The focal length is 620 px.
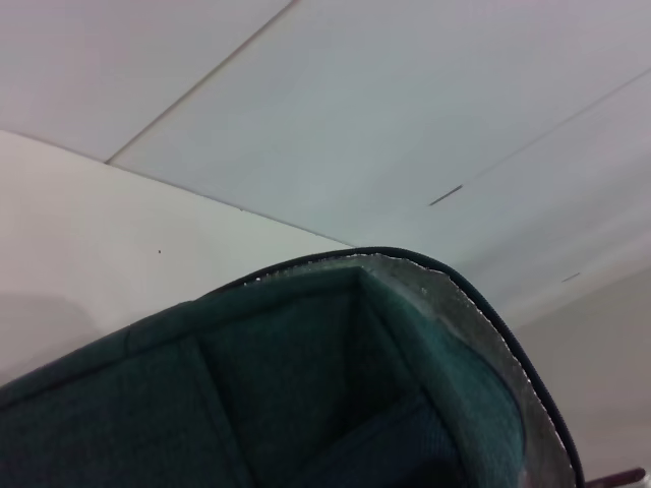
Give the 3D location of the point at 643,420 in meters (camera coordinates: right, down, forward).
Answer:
(0.737, 0.396, 1.422)

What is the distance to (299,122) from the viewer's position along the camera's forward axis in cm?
47.2

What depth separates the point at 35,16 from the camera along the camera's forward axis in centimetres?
31.8

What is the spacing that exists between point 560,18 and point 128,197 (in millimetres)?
341

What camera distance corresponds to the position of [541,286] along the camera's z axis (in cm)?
123.0

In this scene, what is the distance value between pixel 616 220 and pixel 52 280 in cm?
89.3

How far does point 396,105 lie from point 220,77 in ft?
0.509

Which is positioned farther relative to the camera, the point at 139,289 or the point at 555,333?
the point at 555,333

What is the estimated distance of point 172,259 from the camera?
44.5 cm

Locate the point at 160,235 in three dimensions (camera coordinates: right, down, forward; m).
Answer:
(-0.114, -0.008, 0.447)

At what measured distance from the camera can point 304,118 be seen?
0.470 meters

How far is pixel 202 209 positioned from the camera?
513 millimetres

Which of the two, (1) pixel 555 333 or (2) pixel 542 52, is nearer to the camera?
(2) pixel 542 52

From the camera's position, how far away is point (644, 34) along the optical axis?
516 millimetres

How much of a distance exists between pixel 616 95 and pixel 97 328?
0.516m

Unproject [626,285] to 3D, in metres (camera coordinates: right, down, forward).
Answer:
(0.695, 0.087, 1.418)

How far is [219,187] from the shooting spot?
0.519m

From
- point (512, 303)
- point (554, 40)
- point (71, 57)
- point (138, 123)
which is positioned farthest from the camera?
point (512, 303)

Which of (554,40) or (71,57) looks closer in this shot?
(71,57)

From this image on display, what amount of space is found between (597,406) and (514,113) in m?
1.128

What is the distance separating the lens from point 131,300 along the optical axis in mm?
390

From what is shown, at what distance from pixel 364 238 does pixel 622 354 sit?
0.986 metres

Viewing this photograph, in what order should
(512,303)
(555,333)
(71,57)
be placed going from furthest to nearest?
(555,333) > (512,303) > (71,57)
